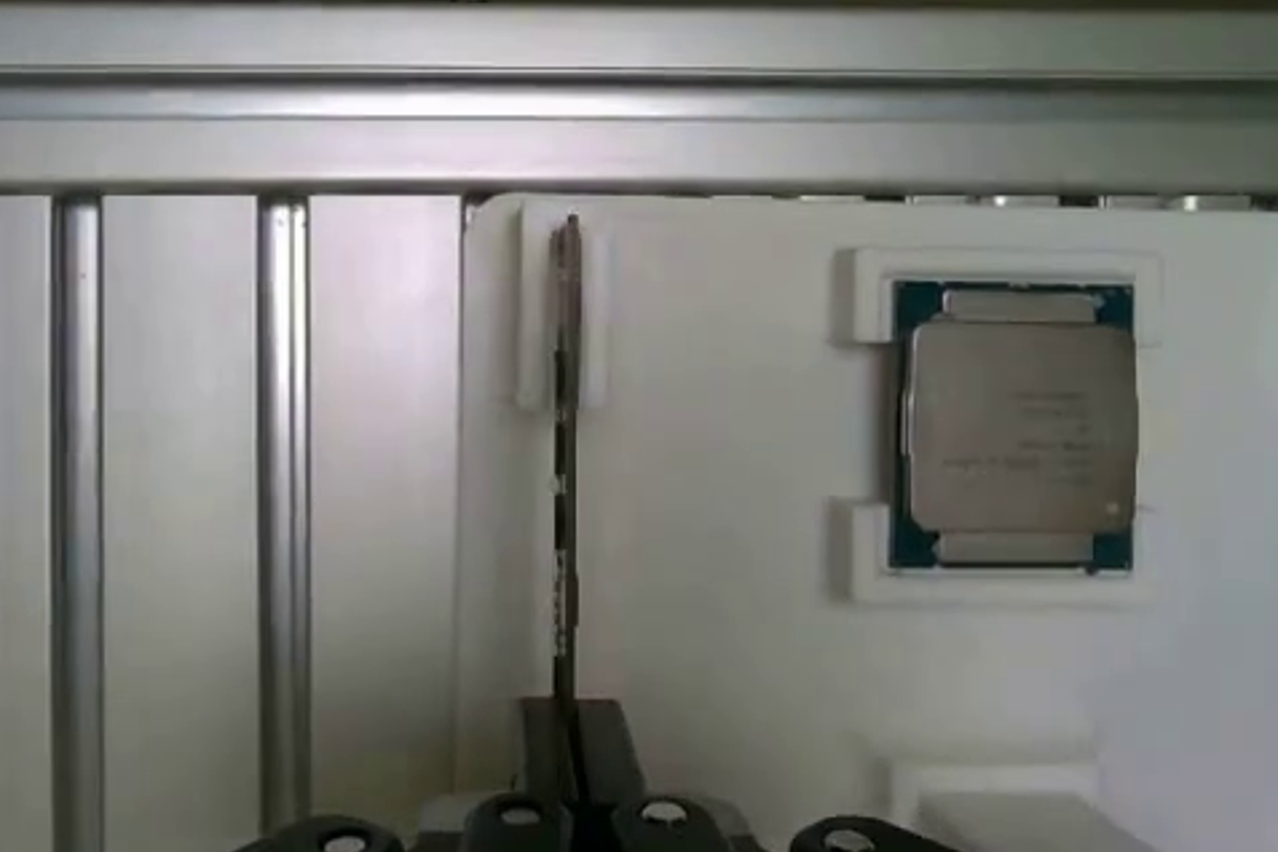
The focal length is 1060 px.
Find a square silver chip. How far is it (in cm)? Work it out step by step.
Location: (1019, 411)
Edges: (904, 426), (1137, 426)
Apparent size = 1137 - 904 = 233 px
Real size: about 4.2 cm
Distance = focal length * real size / apparent size = 1060 * 4.2 / 233 = 19.1 cm
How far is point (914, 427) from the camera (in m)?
0.187
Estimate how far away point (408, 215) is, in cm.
20.5
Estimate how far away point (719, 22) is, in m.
0.209
